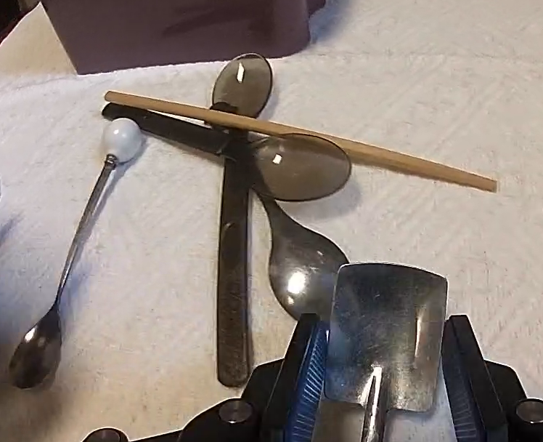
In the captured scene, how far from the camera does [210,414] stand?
81 millimetres

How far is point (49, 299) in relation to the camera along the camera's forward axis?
185mm

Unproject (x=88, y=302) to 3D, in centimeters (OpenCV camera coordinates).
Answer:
(-8.0, 3.4, 17.8)

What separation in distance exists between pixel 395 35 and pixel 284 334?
0.595 feet

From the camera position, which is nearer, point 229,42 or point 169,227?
point 169,227

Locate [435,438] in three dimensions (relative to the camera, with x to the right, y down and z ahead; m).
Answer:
(0.046, 0.067, 0.118)

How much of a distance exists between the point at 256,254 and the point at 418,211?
65 mm

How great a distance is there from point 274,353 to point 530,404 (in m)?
0.09

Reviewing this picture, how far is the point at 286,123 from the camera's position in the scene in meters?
0.21

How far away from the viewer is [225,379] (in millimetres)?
145

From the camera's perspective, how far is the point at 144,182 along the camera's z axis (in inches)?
8.31

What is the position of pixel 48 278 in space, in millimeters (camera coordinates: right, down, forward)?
(-107, 27, 192)

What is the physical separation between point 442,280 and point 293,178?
0.250 ft

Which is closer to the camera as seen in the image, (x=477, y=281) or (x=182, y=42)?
(x=477, y=281)

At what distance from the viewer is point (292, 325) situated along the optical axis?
152mm

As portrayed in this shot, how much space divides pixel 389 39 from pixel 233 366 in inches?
7.64

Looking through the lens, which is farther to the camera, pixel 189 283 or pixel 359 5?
pixel 359 5

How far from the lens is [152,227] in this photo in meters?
0.19

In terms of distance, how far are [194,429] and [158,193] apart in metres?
0.14

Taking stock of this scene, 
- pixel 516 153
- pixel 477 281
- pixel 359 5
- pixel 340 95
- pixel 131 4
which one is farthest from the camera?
pixel 359 5

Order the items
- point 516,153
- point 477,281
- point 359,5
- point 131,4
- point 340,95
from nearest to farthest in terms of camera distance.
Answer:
point 477,281 → point 516,153 → point 340,95 → point 131,4 → point 359,5

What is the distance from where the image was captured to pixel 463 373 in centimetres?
8.5

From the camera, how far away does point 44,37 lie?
0.37 m
